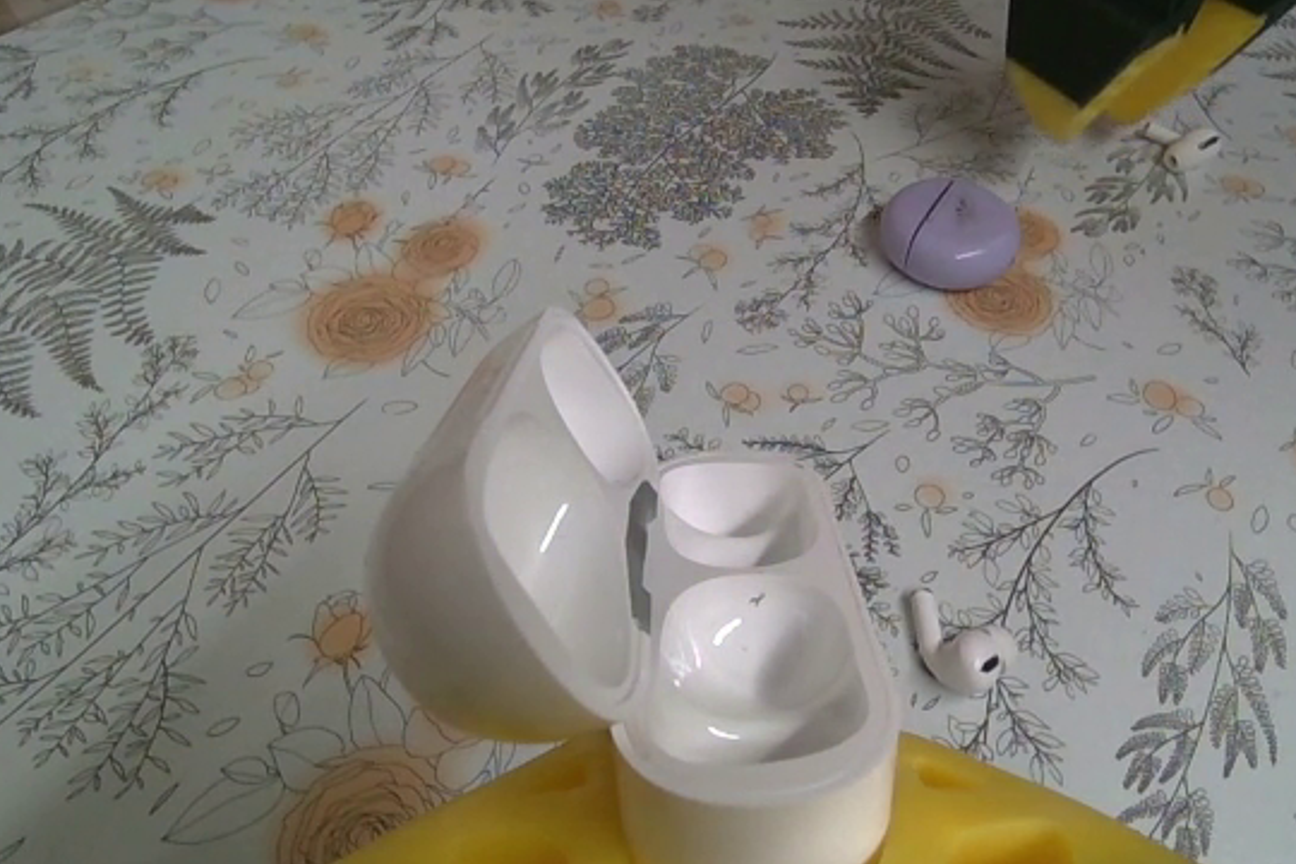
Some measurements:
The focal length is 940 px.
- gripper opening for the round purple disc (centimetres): 4.9
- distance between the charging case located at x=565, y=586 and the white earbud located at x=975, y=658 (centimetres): 17.8
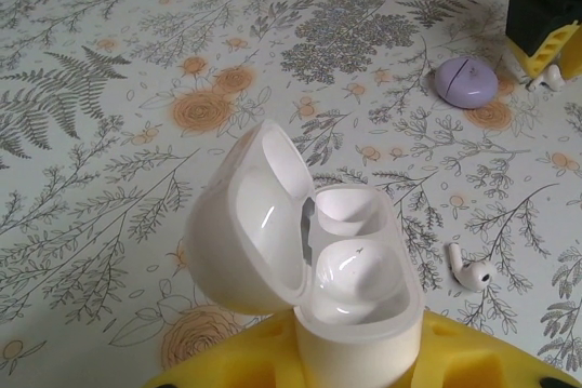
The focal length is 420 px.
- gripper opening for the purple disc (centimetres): 4.8
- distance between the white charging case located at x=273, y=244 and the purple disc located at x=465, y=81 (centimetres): 28.6
